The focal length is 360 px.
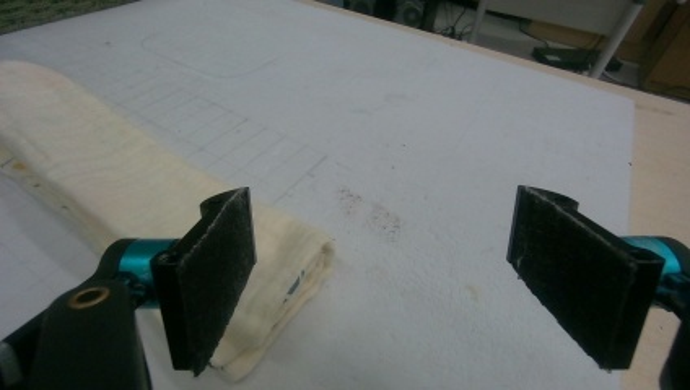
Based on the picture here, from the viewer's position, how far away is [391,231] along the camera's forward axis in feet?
0.695

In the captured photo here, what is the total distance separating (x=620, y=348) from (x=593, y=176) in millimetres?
236

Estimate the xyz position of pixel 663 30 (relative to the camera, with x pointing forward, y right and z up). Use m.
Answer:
(1.774, 1.604, 0.829)

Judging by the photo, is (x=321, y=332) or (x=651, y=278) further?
(x=321, y=332)

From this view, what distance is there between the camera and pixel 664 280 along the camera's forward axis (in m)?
0.069

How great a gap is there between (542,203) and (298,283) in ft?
0.367

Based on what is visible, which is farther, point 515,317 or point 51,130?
point 51,130

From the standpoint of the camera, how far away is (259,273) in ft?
0.556

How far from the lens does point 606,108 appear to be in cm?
33.5

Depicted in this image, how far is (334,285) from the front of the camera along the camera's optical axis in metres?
0.184

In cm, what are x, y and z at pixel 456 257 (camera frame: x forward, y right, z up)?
(20.1, 6.4, -3.6)

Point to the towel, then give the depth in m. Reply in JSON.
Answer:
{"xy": [104, 186], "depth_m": 0.192}

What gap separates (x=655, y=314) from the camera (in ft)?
0.613

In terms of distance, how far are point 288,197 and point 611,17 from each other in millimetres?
1872

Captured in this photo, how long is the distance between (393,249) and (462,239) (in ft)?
0.144

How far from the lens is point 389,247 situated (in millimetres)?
203

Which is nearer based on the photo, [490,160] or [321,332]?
[321,332]

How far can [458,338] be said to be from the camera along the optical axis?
0.549ft
